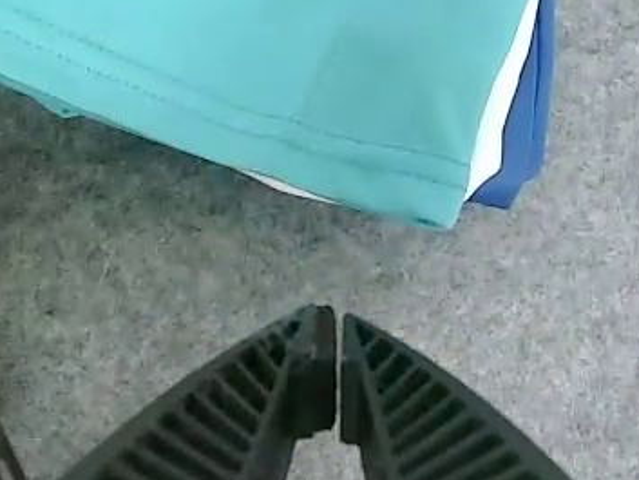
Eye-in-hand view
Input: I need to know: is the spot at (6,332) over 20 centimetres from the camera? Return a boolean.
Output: true
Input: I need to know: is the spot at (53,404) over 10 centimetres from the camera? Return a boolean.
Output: true
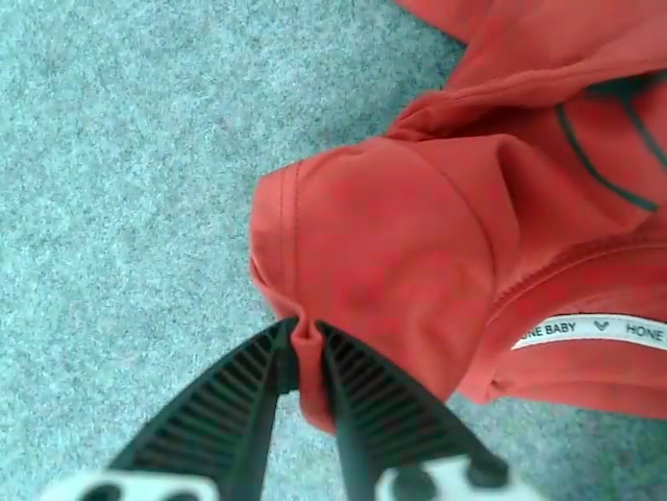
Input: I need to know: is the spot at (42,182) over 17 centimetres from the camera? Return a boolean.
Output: true
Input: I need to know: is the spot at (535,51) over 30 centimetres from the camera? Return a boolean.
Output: false
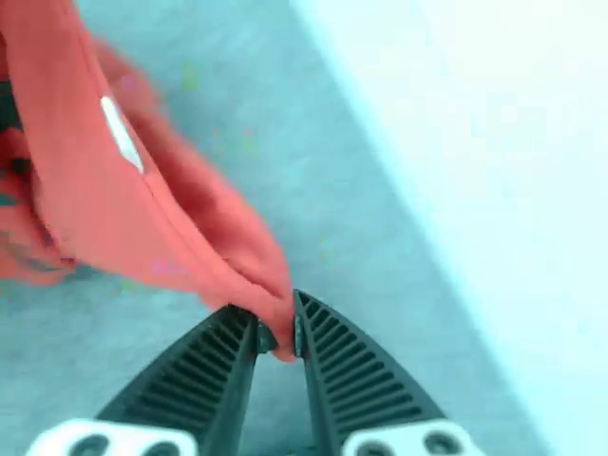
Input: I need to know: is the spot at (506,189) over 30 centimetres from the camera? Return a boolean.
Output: true
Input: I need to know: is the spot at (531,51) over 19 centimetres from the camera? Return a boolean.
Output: true
